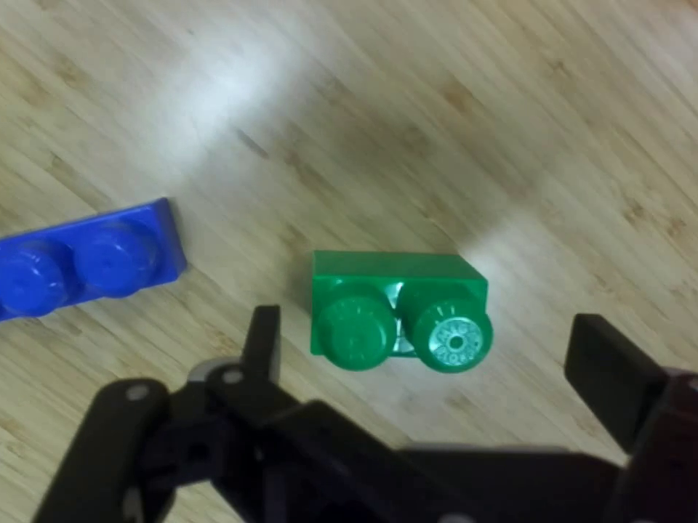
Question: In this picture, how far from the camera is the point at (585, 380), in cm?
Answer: 15.3 centimeters

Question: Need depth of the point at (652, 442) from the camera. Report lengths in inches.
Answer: 3.6 inches

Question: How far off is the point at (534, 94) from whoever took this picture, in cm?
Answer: 21.7 centimeters

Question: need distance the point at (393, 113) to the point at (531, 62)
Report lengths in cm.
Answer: 5.7 centimeters

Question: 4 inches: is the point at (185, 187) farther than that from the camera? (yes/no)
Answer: Yes

